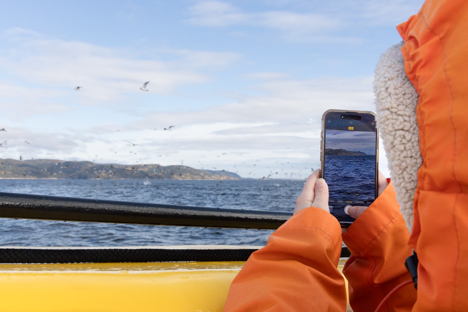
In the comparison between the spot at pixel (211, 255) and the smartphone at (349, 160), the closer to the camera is the smartphone at (349, 160).
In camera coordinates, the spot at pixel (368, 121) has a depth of 76 centimeters.
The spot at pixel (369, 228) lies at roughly 64 centimeters from the camera.
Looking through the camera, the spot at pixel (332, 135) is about 77 centimeters away.
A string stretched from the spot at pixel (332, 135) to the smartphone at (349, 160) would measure 4 centimeters.
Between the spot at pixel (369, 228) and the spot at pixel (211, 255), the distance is 36 centimeters.
